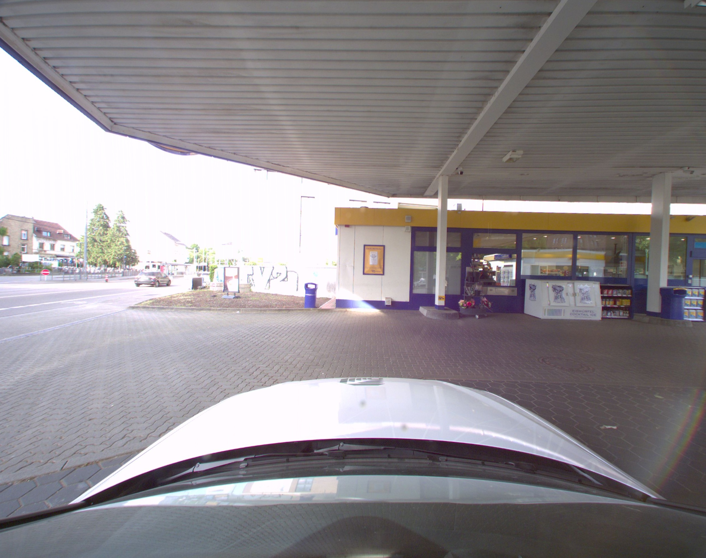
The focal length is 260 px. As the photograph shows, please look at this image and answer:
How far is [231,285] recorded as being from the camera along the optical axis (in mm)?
13024

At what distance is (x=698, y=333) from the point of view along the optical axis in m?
6.71

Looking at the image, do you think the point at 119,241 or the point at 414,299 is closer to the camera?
the point at 414,299

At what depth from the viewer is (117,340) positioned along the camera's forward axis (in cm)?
618

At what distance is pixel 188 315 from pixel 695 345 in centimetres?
1390

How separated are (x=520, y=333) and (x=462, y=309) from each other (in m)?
1.92

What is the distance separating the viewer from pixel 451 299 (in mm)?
9303

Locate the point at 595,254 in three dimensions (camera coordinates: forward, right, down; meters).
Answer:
(14.01, 12.61, -1.20)

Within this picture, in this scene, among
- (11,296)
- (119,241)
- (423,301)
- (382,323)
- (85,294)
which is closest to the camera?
(382,323)

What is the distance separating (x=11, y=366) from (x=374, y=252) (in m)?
8.44

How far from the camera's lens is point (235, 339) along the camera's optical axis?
5.93 metres

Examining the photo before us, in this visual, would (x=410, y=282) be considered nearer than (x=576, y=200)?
Yes

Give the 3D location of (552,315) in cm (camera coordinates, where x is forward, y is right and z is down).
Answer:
(825, 608, 117)

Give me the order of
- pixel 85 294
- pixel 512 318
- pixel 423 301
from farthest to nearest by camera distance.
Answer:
pixel 85 294 → pixel 423 301 → pixel 512 318

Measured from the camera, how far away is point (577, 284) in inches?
326

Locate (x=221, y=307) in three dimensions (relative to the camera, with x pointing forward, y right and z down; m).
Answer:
(10.12, -5.21, 1.14)

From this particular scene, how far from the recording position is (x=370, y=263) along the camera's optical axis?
30.6 feet

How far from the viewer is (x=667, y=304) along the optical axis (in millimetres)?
7868

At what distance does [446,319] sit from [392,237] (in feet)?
11.0

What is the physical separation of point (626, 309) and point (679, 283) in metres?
2.36

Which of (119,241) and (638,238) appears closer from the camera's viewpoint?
(638,238)

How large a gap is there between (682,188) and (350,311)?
503 inches

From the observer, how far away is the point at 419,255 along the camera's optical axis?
939 centimetres
